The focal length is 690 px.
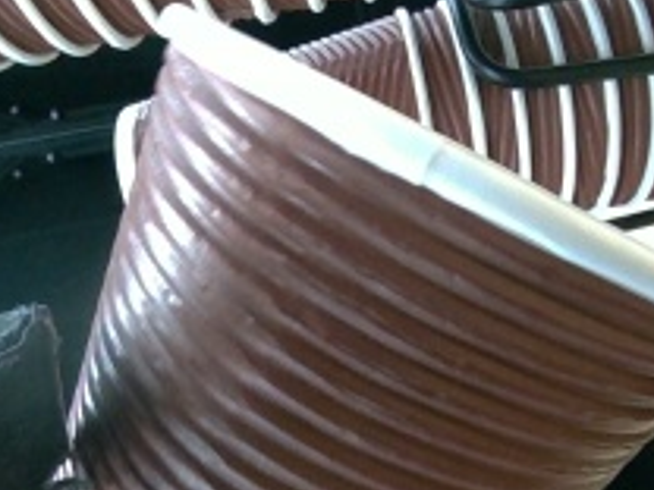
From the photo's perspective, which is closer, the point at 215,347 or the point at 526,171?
the point at 215,347

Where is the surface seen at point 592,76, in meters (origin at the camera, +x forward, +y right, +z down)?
(0.211, 0.081, -0.051)

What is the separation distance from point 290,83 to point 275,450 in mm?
43

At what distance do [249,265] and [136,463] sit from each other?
26 millimetres

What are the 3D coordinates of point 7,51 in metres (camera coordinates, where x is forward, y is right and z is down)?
(0.187, -0.085, -0.051)

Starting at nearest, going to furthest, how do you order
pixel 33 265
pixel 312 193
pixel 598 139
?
pixel 312 193, pixel 598 139, pixel 33 265

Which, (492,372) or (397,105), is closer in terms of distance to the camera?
(492,372)

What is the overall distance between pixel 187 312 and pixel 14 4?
0.128m

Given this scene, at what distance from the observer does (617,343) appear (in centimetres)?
7.7

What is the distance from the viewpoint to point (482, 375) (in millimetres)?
76

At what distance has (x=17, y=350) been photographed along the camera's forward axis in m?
0.078

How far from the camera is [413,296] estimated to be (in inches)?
2.89

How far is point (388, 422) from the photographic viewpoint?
78mm

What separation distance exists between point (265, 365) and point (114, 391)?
0.018 m

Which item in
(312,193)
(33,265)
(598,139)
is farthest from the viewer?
(33,265)

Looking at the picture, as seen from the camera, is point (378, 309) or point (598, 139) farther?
point (598, 139)

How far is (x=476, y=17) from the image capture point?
21.9cm

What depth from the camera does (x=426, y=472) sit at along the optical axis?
0.263 feet

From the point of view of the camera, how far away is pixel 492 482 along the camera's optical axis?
8.3cm

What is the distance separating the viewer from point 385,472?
0.080 meters

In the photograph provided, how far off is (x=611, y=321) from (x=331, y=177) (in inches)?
1.38

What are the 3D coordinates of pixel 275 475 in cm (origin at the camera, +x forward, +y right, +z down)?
(8.2, -0.6, 2.8)

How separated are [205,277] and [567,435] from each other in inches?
1.89
